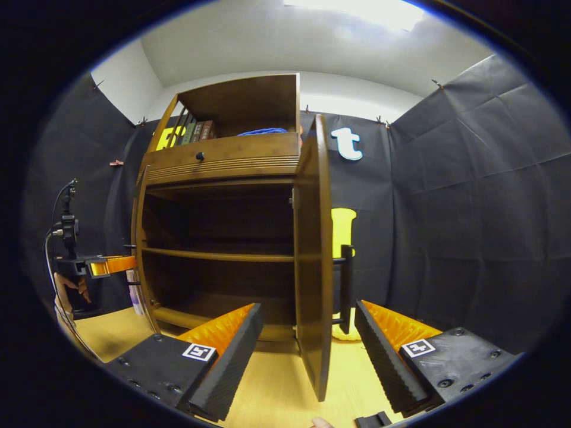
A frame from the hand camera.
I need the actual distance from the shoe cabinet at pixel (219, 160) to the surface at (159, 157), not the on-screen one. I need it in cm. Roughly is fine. Roughly 25 centimeters.
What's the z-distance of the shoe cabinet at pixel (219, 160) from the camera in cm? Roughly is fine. 50 centimeters.
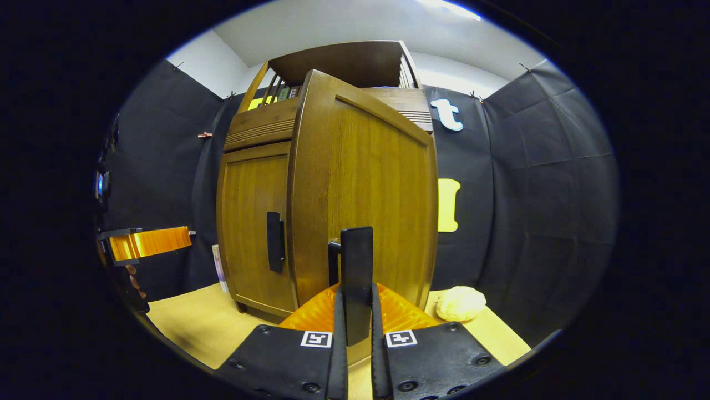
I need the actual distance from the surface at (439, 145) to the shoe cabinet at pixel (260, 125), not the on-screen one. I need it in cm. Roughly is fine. Roughly 89 centimeters.
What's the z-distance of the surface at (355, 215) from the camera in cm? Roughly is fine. 18 centimeters.
